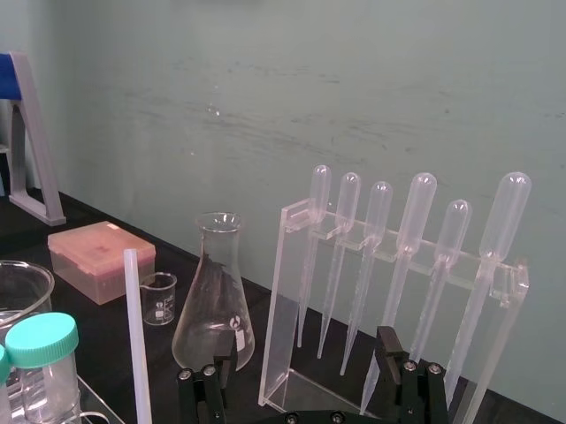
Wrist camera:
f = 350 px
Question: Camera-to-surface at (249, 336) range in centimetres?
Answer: Roughly 35.2 centimetres from the viewpoint.

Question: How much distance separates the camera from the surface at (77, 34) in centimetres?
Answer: The surface at (77, 34) sits about 105.0 centimetres away.

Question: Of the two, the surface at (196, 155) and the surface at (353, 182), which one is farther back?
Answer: The surface at (196, 155) is further away.

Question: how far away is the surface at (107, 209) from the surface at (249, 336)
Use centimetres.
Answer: About 103.4 centimetres apart.

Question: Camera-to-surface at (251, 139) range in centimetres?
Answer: Maybe 77.6 centimetres.

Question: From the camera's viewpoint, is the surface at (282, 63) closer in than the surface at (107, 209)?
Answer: Yes

